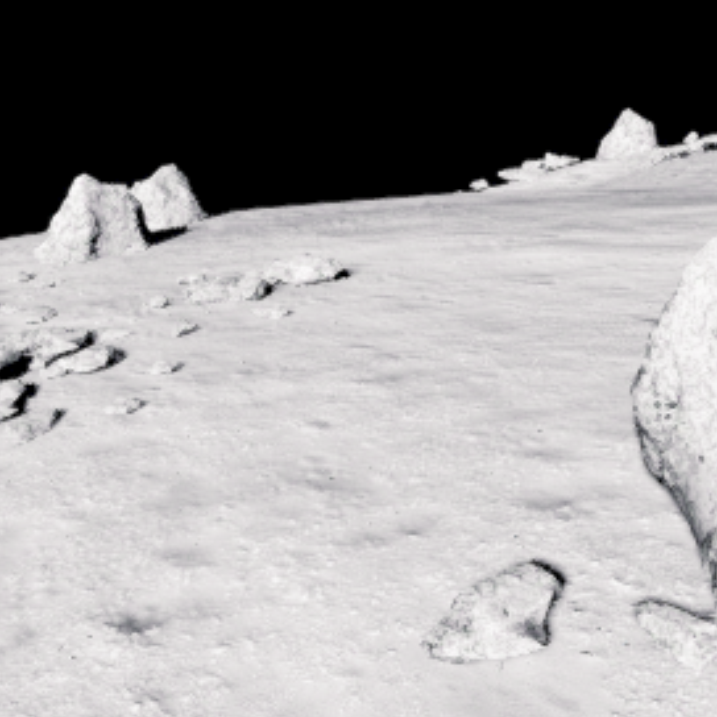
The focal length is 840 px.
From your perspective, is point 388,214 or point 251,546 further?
point 388,214

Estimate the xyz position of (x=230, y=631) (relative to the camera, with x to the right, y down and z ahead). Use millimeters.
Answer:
(-1106, 2367, 7025)

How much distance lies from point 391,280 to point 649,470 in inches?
386

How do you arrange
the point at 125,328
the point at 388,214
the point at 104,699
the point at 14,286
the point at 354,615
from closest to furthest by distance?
the point at 104,699, the point at 354,615, the point at 125,328, the point at 14,286, the point at 388,214

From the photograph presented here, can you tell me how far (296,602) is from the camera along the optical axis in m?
7.39

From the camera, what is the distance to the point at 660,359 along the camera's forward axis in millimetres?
7904

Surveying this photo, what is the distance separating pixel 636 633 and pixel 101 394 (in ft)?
29.8

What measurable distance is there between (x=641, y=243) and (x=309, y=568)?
13.9m

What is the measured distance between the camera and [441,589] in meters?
7.48

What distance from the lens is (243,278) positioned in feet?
63.9

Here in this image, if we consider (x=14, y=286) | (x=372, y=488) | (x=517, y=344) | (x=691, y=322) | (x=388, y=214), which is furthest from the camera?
(x=388, y=214)

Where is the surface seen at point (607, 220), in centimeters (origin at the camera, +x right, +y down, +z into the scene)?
(587, -310, 2346)

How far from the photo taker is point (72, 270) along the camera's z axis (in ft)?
79.4

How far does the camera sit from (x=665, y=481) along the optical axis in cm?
841

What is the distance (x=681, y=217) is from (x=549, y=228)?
298 centimetres

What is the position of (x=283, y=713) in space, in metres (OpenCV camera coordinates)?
(-0.55, 2.68, 6.04)

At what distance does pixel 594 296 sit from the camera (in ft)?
51.6

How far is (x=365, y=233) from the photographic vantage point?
981 inches

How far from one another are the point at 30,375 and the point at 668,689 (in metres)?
11.7

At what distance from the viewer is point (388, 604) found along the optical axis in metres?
7.29

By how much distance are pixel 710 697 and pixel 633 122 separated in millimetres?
53690

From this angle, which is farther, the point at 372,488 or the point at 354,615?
the point at 372,488
